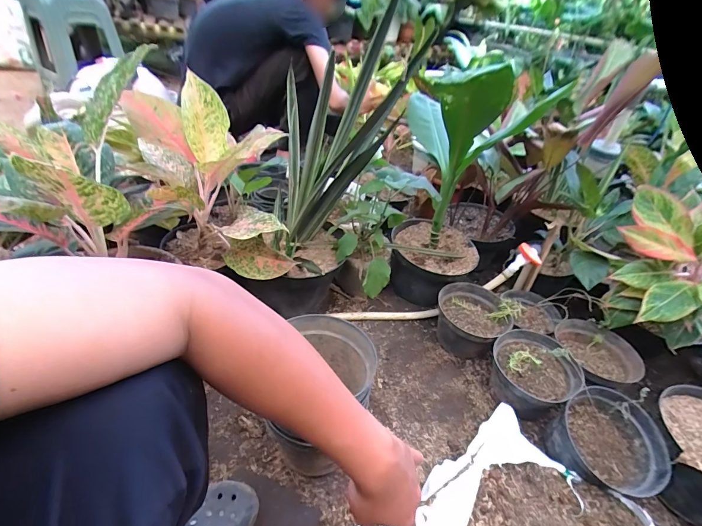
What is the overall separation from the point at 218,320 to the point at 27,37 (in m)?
2.422

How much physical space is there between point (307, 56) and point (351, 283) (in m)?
0.652

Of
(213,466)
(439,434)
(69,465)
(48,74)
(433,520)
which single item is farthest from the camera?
(48,74)

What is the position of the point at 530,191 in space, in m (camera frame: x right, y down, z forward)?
(0.494, -0.198, 0.944)

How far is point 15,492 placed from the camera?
189 millimetres

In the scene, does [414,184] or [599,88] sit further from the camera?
[599,88]

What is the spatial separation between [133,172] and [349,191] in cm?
58.4

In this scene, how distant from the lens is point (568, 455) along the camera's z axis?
23.91 inches

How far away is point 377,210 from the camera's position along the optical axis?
0.811 m

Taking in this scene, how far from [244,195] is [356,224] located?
309 millimetres

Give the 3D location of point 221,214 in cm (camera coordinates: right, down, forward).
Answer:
(-36.4, -13.7, 96.1)

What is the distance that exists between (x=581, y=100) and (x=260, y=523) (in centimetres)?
114.4

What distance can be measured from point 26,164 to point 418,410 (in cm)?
75.7

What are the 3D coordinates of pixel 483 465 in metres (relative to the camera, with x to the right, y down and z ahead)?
(0.224, 0.343, 0.582)

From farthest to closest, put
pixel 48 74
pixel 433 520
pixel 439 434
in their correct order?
1. pixel 48 74
2. pixel 439 434
3. pixel 433 520

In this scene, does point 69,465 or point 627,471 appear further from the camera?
point 627,471

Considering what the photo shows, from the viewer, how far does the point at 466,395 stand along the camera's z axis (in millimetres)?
775

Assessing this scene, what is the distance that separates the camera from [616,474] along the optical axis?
610mm

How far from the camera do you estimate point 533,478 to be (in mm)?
553

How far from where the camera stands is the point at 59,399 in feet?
0.633

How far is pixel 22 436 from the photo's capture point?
18.9cm

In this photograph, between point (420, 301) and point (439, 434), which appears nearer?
point (439, 434)

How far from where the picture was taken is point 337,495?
0.586 metres
